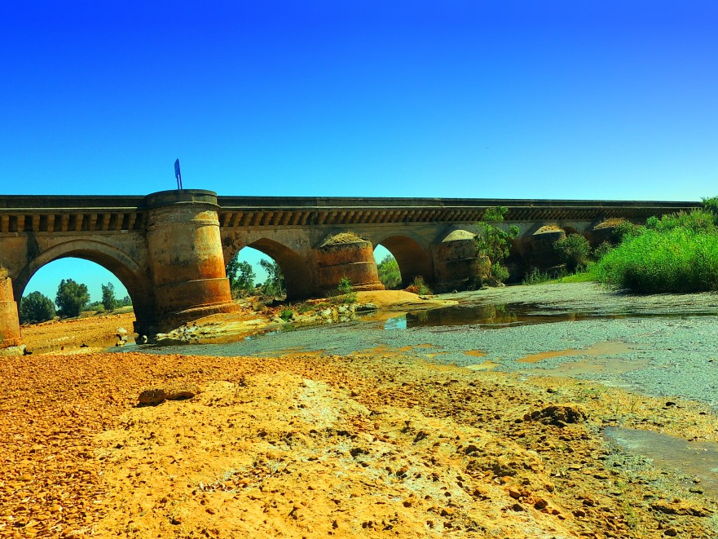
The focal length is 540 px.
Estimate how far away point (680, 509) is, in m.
2.72
